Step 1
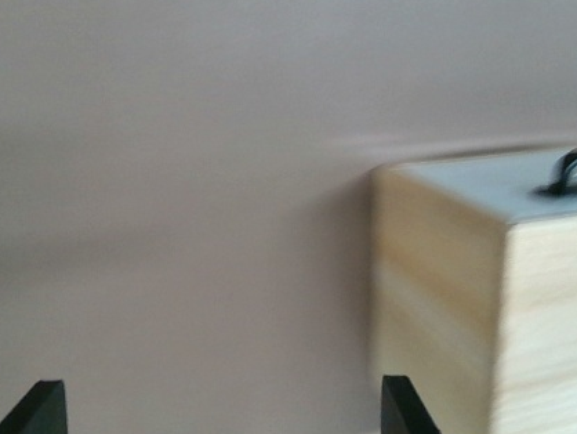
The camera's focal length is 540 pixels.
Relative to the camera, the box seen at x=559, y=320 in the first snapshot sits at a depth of 402 mm.
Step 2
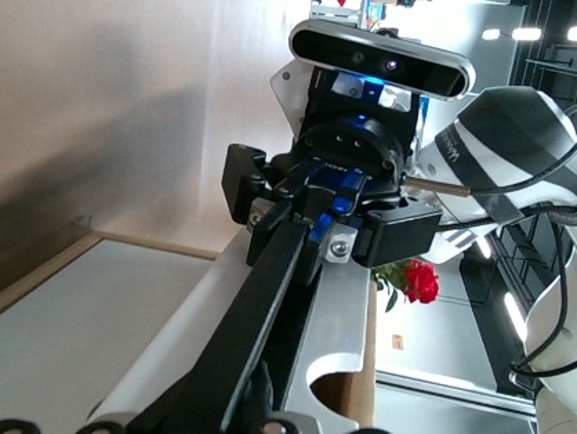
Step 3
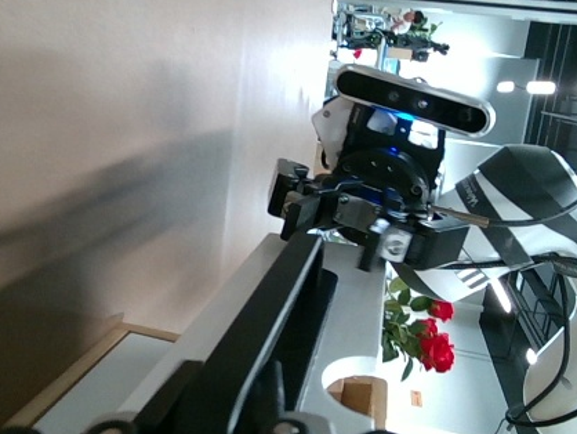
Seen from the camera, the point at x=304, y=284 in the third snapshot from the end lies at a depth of 570 mm.
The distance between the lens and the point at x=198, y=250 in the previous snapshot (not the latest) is 384 mm.
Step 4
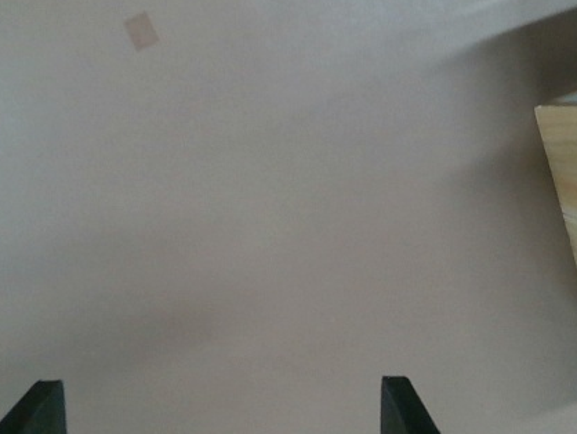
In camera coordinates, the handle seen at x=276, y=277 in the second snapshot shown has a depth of 194 mm.
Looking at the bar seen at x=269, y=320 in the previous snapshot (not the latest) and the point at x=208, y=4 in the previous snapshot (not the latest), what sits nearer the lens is the bar seen at x=269, y=320 in the previous snapshot (not the latest).
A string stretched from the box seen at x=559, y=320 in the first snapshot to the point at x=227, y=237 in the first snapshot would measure 291 mm.
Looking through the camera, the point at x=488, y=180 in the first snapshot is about 475 mm away.
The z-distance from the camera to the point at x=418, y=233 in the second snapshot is 321 mm.
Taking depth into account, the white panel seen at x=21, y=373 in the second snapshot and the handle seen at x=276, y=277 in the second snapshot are 137 mm apart.
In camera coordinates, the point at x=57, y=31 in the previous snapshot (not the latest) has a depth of 274 mm.
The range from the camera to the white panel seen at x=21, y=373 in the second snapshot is 242 mm.
